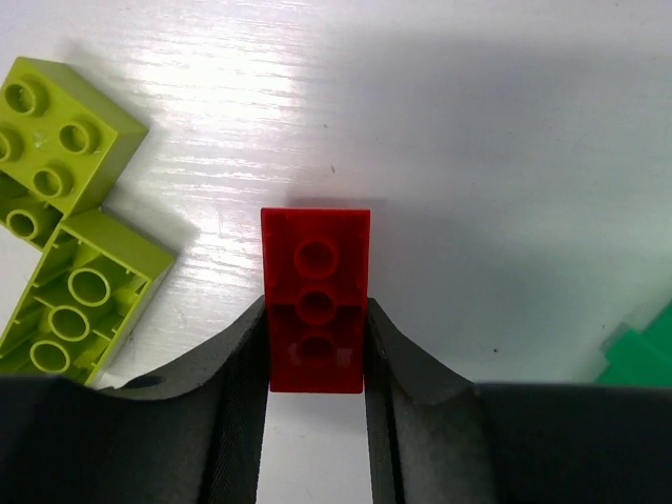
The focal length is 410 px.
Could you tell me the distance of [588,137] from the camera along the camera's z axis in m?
0.127

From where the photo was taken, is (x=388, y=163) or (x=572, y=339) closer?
(x=388, y=163)

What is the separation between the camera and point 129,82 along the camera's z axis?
0.408 ft

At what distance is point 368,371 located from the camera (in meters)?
0.115

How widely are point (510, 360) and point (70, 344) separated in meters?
0.157

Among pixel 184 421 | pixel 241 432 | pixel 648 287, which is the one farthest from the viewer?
pixel 648 287

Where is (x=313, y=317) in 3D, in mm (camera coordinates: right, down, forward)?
(-7, 20, 123)

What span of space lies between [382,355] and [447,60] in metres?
0.087

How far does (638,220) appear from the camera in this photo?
0.135m

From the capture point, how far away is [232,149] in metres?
0.130

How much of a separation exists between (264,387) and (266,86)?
0.090 metres

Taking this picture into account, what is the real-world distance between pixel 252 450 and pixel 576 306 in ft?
0.394

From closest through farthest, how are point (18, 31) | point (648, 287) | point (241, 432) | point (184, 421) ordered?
point (184, 421) < point (241, 432) < point (18, 31) < point (648, 287)

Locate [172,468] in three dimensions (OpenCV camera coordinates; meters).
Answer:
(-0.024, 0.032, 0.060)

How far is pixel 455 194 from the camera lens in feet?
0.439

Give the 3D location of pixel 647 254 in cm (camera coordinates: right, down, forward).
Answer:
(10.6, 0.1, 13.9)

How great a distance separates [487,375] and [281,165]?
0.361 feet

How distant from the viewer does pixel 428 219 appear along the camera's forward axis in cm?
13.7

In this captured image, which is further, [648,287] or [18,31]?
[648,287]

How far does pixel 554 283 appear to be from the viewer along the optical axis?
14.4 cm

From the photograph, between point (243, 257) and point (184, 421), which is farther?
point (243, 257)

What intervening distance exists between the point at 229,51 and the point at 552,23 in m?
0.093

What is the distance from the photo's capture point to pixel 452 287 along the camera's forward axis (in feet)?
0.477
